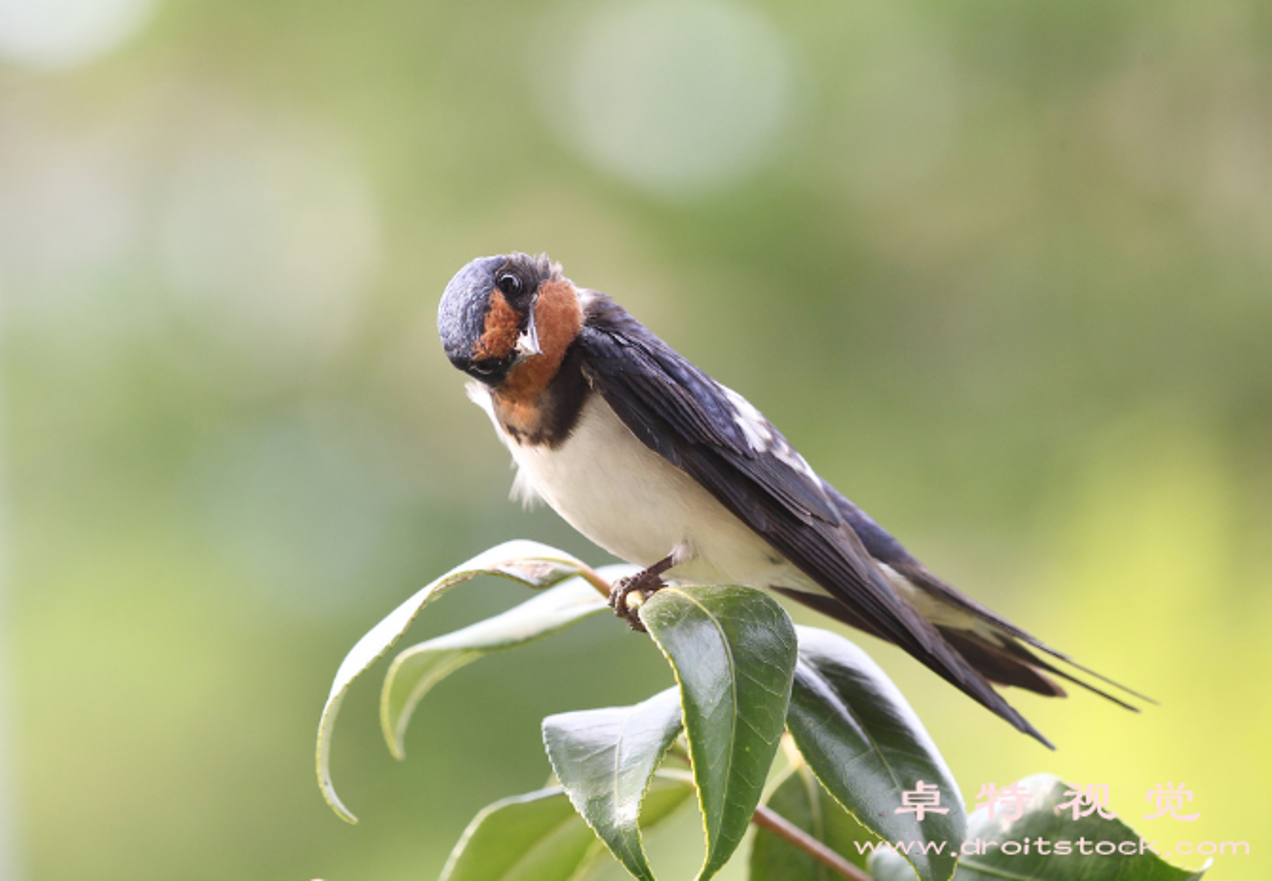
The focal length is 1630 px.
Input: Checking: how far is the spot at pixel (832, 566) from the green leaf near (401, 618)?
A. 16.7 cm B. 2.3 cm C. 4.5 cm D. 8.6 cm
Output: D
Input: Estimate the distance between the camera and the green leaf near (401, 618).
A. 25.2 cm B. 39.1 cm C. 60.6 cm
Output: A
Input: Can you tell how far the bird is from the camera?
A. 30.1 cm B. 49.0 cm
Output: A
Input: I need to know: is the spot at pixel (843, 663) over 20 cm from the camera?
A. Yes B. No
Output: A
Input: Taking 40 cm as the threshold, is the spot at pixel (673, 540) beyond it from the camera?
A. No B. Yes
Output: A
Input: For this image, determine the depth of the spot at pixel (712, 466).
A. 65.5 cm B. 30.3 cm
Output: B
Input: For this image, determine the depth of the spot at pixel (832, 566).
A. 15.8 cm B. 29.9 cm
Output: B
Input: How far off is the bird near (705, 481) from the spot at pixel (712, 466)? (Unit: cm)
Output: 0.4 cm.
